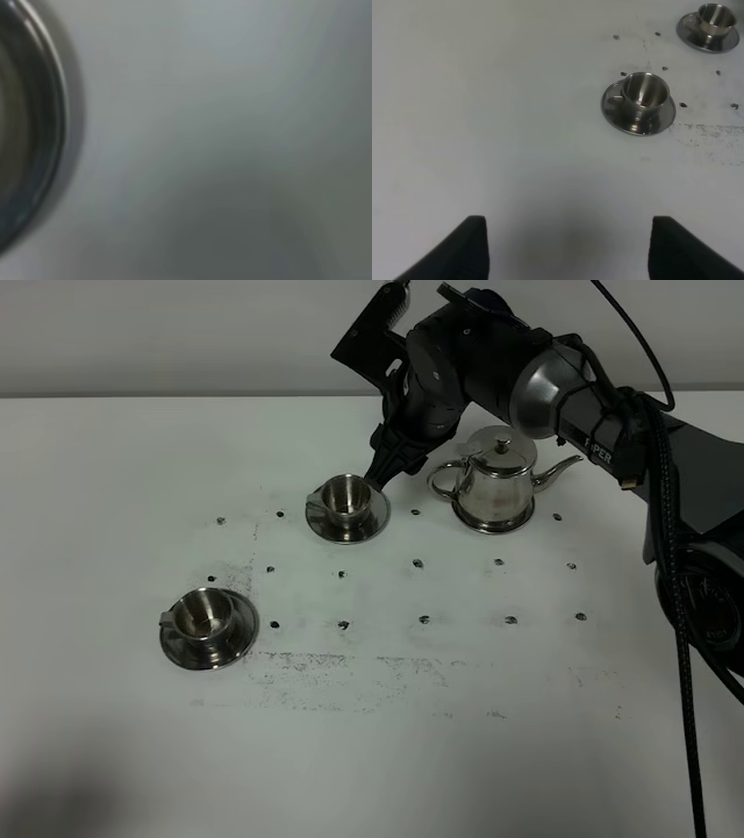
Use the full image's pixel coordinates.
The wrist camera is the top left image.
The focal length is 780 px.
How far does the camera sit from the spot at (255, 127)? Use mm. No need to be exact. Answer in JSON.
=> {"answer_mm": 235}
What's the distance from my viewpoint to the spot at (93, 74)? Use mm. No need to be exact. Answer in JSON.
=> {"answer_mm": 220}
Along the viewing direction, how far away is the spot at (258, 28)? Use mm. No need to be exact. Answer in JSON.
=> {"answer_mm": 236}
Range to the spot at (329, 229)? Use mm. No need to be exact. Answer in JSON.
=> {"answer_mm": 243}
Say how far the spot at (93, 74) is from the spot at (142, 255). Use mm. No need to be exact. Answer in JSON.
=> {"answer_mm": 53}
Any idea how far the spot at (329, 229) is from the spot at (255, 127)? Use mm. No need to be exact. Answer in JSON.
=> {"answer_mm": 40}
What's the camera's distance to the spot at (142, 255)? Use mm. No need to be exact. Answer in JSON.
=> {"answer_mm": 223}
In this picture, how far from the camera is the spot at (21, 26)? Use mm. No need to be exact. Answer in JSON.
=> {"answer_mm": 212}
